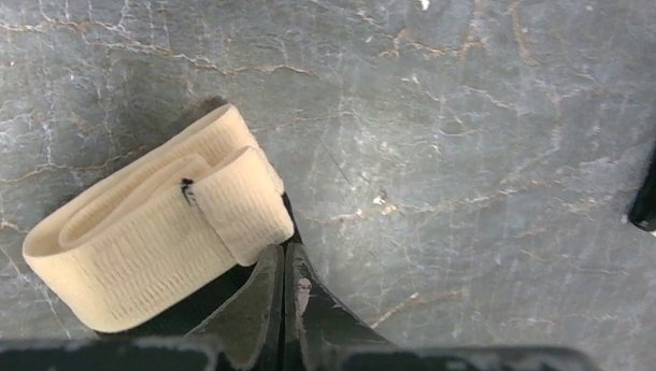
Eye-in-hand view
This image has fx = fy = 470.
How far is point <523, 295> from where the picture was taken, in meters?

0.254 meters

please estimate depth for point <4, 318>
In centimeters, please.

13.7 centimeters

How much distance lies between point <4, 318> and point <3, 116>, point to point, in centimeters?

6.5 centimeters

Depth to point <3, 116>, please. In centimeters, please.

12.2 centimeters

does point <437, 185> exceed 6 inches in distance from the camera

yes

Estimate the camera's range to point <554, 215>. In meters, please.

0.244 meters

